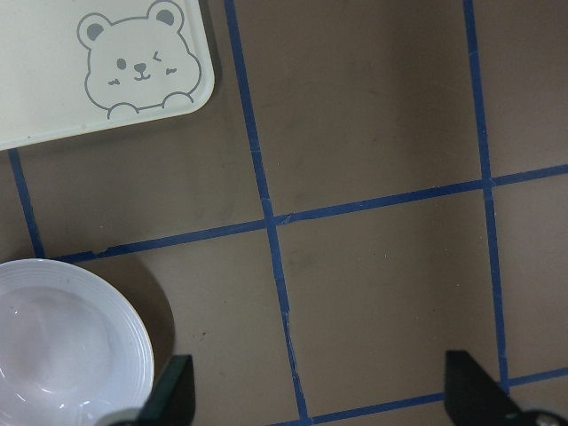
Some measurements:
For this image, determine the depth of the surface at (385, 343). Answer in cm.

47.0 cm

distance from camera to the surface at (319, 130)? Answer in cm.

42.9 cm

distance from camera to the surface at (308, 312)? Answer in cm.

46.0 cm

